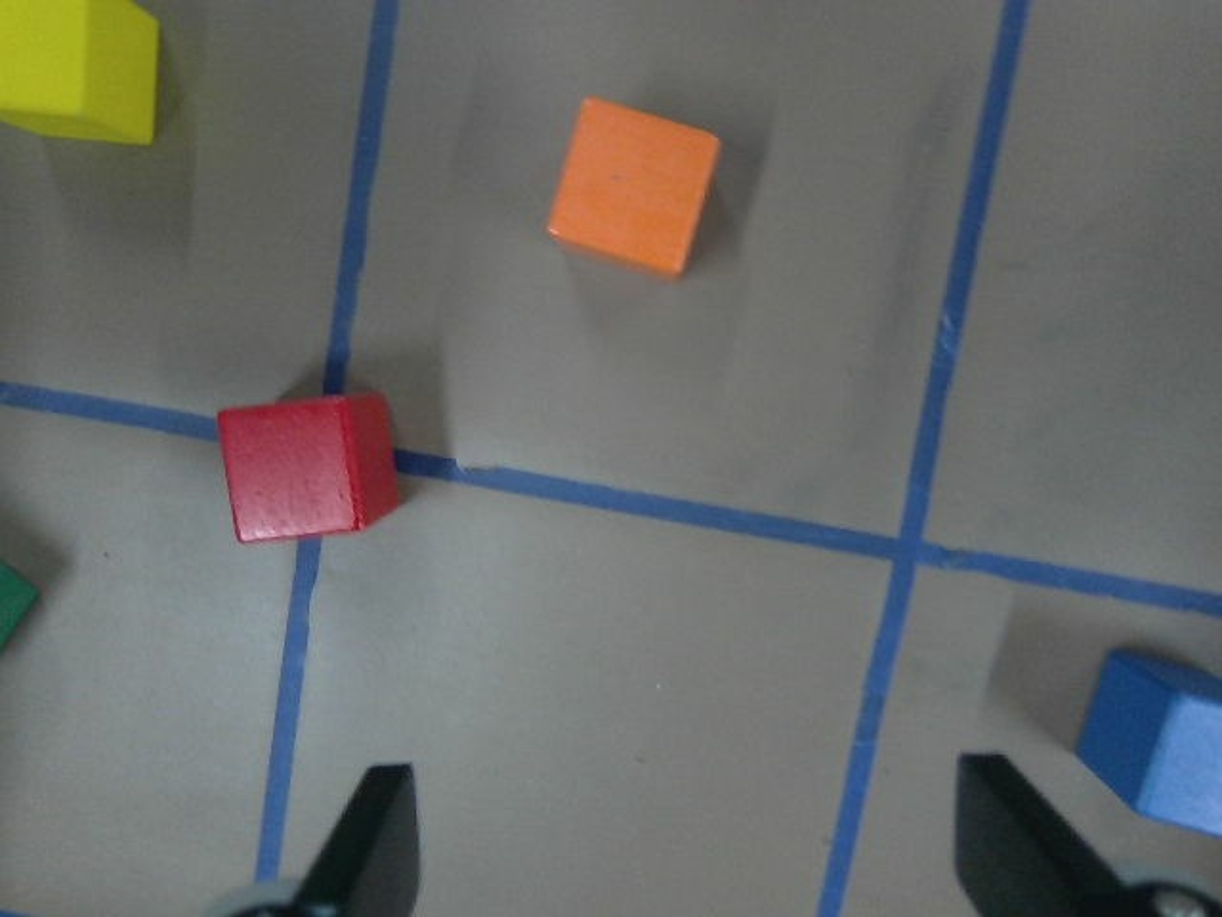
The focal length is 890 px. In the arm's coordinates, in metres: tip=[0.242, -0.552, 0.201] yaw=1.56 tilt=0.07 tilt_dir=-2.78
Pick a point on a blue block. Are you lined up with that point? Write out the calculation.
Blue block: at (1152, 734)
Spot straight below the gripper: (659, 573)
Error right in the image ≈ 0.185 m
Error up in the image ≈ -0.058 m
Image right, in the arm's axes = (cos(yaw), sin(yaw)) = (cos(1.56), sin(1.56)) = (0.011, 1.000)
Image up, in the arm's axes = (-sin(yaw), cos(yaw)) = (-1.000, 0.011)
Move = error right × image right + error up × image up = 0.185 × (0.011, 1.000) + (-0.058) × (-1.000, 0.011) = (0.060, 0.184) m
New position = tip + move = (0.242, -0.552) + (0.060, 0.184) = (0.302, -0.368) m
Length of the move = √(0.060² + 0.184²) = 0.194 m
Lined up (within 0.02 m)? 0.194 ≥ 0.02, so no
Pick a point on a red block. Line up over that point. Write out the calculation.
Red block: at (308, 463)
Spot straight below the gripper: (659, 573)
Error right in the image ≈ -0.127 m
Error up in the image ≈ 0.053 m
Image right, in the arm's axes = (cos(yaw), sin(yaw)) = (cos(1.56), sin(1.56)) = (0.011, 1.000)
Image up, in the arm's axes = (-sin(yaw), cos(yaw)) = (-1.000, 0.011)
Move = error right × image right + error up × image up = -0.127 × (0.011, 1.000) + 0.053 × (-1.000, 0.011) = (-0.054, -0.126) m
New position = tip + move = (0.242, -0.552) + (-0.054, -0.126) = (0.188, -0.678) m
Length of the move = √((-0.054)² + (-0.126)²) = 0.137 m
Lined up already (within 0.02 m)? 0.137 ≥ 0.02, so no
